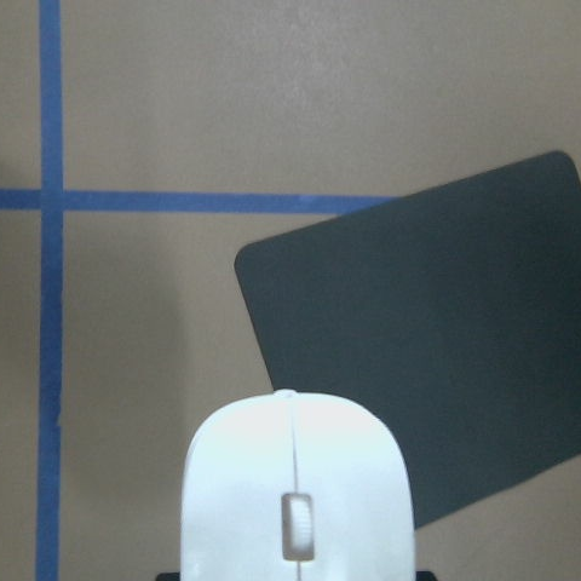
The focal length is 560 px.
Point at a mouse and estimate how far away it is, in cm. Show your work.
Location: (280, 460)
Edges: (183, 485), (408, 485)
Size in the image = 408 − 183 = 225 px
Physical size ≈ 5.8 cm
Distance from the camera = focal length × physical size / size in the image = 560 × 5.8 / 225 = 14.4 cm
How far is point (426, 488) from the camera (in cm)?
29.4
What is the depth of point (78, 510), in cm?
26.2
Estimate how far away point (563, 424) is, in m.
0.31
